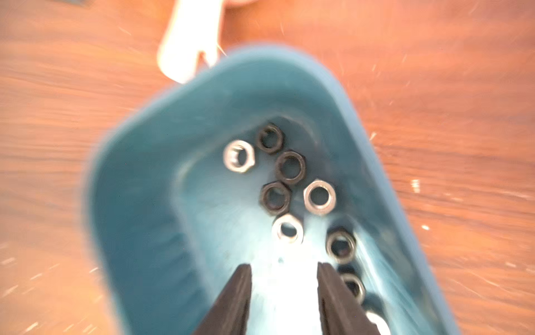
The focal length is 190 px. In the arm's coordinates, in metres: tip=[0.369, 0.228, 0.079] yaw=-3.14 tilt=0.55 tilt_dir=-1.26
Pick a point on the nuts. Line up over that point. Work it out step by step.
Nuts: at (279, 168)
Spot straight below the gripper: (296, 240)
Error right in the image ≈ -0.013 m
Error up in the image ≈ 0.055 m
Image right, in the arm's axes = (cos(yaw), sin(yaw)) = (cos(-3.14), sin(-3.14)) = (-1.000, -0.002)
Image up, in the arm's axes = (-sin(yaw), cos(yaw)) = (0.002, -1.000)
Move = error right · image right + error up · image up = -0.013 · (-1.000, -0.002) + 0.055 · (0.002, -1.000) = (0.013, -0.055) m
Goal = tip + move = (0.369, 0.228) + (0.013, -0.055) = (0.382, 0.173) m
Length of the move = √(0.013² + (-0.055)²) = 0.057 m
Already lined up (within 0.02 m)? 0.057 ≥ 0.02, so no
